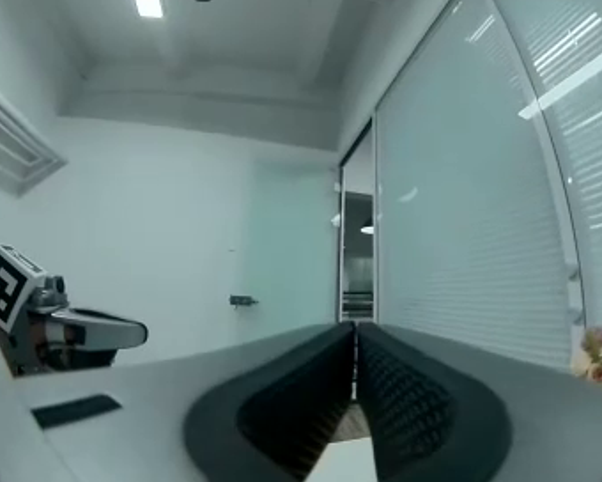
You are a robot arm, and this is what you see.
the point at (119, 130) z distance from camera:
2.45 metres
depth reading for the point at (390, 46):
1.43 metres
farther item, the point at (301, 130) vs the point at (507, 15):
the point at (301, 130)
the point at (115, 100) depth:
2.57 metres
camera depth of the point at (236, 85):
2.78 metres
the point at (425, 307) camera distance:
1.02 metres
